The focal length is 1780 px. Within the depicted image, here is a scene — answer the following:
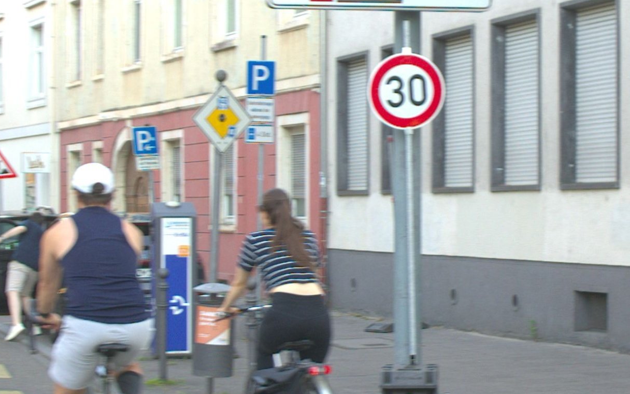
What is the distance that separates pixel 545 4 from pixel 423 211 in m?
4.23

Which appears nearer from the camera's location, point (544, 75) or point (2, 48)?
point (544, 75)

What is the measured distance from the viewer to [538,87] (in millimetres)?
21097

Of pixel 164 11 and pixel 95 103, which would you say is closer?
pixel 164 11

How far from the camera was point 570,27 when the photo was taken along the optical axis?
1995 centimetres

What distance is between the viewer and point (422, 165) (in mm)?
24264

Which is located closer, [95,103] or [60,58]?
[95,103]

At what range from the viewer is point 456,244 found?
22.8m

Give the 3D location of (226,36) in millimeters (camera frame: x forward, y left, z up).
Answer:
(32485, 1613, 2916)

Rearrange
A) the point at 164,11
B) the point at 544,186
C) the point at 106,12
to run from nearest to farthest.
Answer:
1. the point at 544,186
2. the point at 164,11
3. the point at 106,12

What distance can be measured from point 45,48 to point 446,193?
81.8 ft

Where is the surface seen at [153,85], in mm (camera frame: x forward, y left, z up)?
(36883, 3361, 2302)

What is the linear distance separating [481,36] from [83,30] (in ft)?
73.3

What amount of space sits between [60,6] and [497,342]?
88.6 ft

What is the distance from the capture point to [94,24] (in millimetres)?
42816

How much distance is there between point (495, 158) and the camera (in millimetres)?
21814

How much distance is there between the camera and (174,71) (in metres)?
35.6

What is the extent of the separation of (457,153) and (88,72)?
21144 mm

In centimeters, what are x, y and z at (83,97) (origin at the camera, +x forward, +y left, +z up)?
(4338, 566, 242)

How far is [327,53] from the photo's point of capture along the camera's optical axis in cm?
2787

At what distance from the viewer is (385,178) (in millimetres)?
25817

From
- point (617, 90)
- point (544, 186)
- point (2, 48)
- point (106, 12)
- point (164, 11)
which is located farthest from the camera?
point (2, 48)

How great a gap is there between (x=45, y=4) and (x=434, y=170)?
24.0 m
